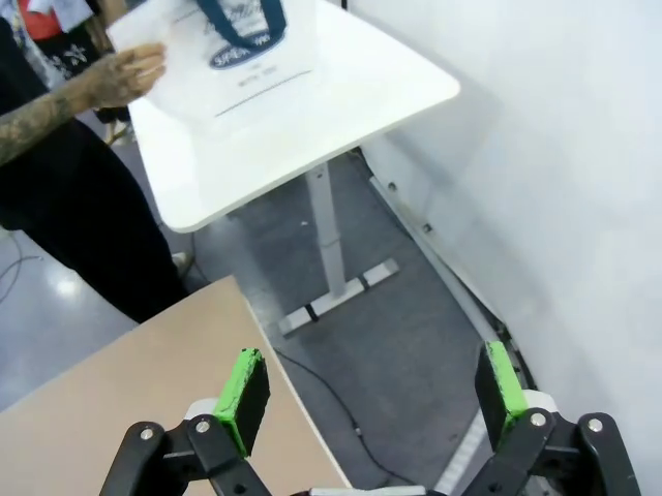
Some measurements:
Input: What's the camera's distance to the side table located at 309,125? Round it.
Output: about 54 centimetres
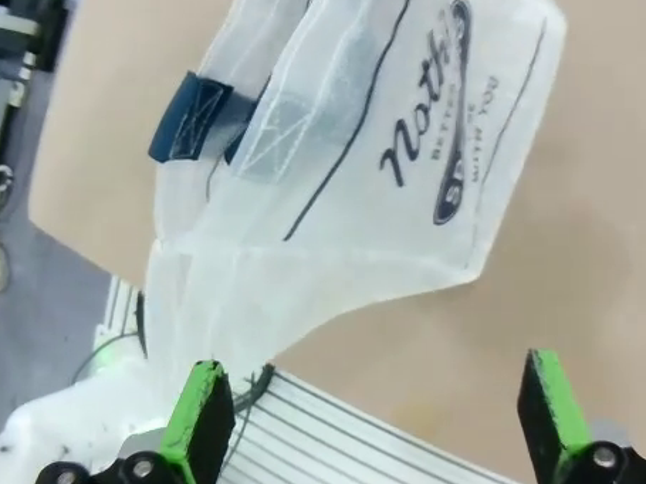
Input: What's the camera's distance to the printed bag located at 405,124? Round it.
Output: about 24 centimetres
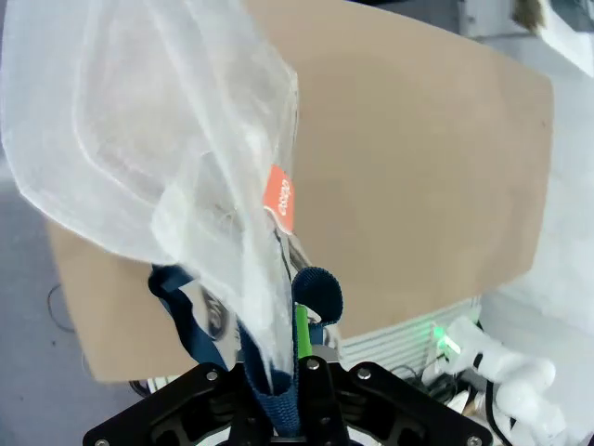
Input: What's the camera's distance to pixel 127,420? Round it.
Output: about 7 centimetres
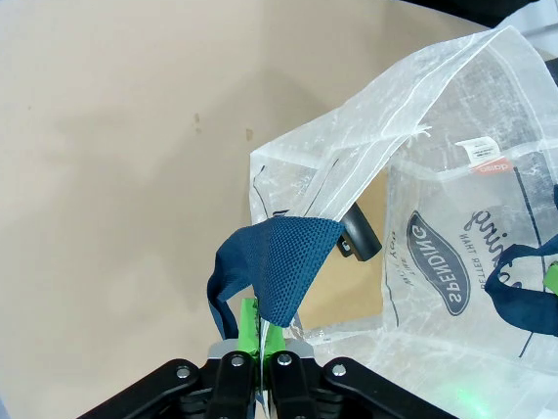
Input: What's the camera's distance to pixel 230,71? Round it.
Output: about 38 centimetres
